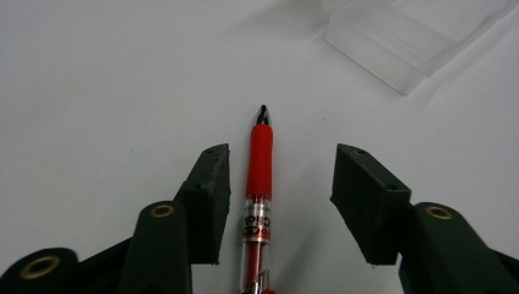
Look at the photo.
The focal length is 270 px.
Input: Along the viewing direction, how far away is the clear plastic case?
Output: 19.5 cm
